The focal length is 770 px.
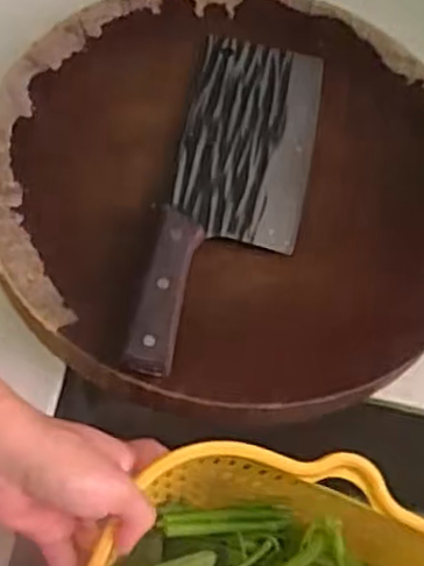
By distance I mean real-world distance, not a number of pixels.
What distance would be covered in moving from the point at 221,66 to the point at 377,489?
0.343 m

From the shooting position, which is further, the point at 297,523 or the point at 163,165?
the point at 163,165

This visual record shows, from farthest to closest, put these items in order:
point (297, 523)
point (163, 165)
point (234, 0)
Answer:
point (234, 0)
point (163, 165)
point (297, 523)

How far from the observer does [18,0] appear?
2.121ft

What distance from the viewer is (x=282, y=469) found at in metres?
0.441

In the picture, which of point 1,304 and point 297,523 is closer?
point 297,523

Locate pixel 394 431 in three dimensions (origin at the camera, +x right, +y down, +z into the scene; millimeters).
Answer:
(145, 120, 634)

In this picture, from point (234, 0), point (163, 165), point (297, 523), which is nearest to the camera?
point (297, 523)

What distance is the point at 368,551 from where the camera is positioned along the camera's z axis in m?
0.501

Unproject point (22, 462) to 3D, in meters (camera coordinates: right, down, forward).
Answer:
(-0.093, 0.088, 0.365)

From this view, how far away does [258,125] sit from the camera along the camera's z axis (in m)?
0.579

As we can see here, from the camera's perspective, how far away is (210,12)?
0.641 metres

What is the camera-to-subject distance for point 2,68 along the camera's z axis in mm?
594

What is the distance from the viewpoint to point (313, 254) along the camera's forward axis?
53.3 cm

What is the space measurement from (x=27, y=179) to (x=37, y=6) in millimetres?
202

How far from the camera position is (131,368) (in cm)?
46.9

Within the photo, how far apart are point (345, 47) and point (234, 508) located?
1.235ft

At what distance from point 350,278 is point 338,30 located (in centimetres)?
23.3

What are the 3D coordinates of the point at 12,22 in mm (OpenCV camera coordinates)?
(-169, -219, 636)

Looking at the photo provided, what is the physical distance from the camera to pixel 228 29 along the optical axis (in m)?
0.634

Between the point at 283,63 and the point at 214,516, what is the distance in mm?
352

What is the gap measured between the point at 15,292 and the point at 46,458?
0.159 meters
